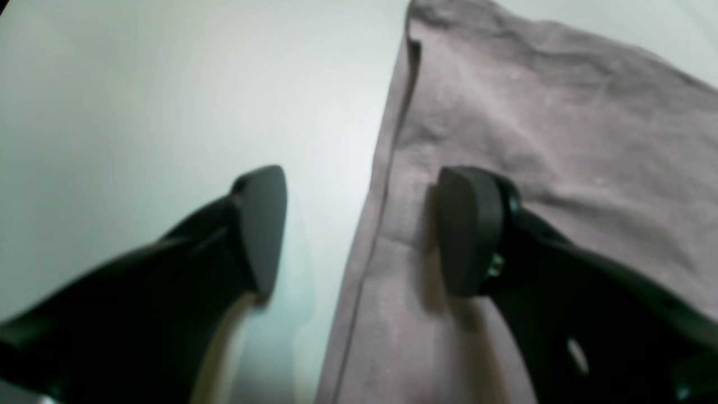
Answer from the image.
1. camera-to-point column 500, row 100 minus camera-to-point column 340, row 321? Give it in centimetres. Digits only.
2.2
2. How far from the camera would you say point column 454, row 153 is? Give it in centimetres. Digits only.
12.2
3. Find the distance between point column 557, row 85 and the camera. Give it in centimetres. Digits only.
13.2
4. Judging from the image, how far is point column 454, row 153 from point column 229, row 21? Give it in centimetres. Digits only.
10.8
